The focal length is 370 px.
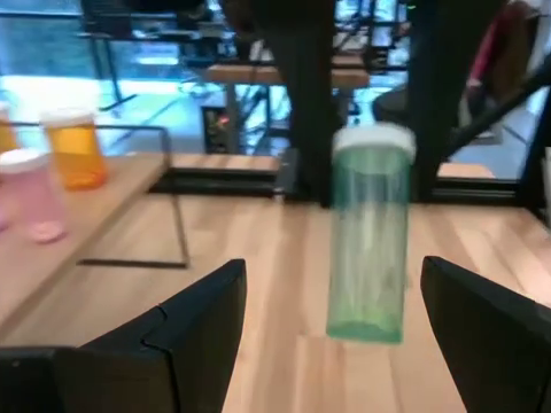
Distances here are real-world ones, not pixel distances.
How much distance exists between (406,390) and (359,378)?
4.2cm

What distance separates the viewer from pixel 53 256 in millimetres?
254

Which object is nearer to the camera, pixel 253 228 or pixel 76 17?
pixel 253 228

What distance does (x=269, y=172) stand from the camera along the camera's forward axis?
0.68m

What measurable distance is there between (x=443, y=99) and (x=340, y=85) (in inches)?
67.66

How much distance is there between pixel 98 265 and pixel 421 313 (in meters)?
0.40

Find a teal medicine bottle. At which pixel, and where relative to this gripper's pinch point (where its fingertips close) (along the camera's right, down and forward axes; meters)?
(371, 234), offset (0.010, -0.012, -0.006)

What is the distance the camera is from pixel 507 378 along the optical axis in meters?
0.07

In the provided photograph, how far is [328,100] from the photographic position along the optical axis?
0.11m

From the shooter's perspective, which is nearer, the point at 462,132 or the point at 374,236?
the point at 374,236

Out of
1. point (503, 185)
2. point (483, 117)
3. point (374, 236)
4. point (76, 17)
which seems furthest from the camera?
point (76, 17)

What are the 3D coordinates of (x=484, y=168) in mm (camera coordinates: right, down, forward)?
(426, -78, 727)

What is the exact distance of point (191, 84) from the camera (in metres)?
4.09

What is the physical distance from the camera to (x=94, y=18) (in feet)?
12.05

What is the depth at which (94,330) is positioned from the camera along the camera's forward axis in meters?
0.39

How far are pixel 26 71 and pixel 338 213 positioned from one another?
16.602 ft

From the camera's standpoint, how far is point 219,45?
150.20 inches

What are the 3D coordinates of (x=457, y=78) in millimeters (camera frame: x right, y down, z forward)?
(53, -37, 105)
